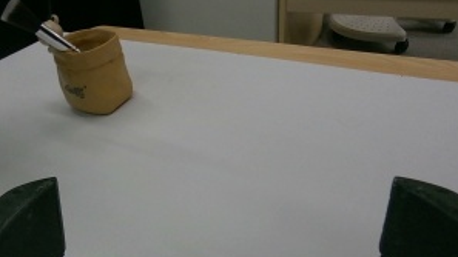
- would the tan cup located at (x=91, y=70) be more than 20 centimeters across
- no
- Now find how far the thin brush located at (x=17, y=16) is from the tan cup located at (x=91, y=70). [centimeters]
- approx. 8.2 centimeters
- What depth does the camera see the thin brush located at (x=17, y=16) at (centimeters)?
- approx. 31.5 centimeters
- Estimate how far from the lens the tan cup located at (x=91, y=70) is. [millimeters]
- approx. 355 millimeters
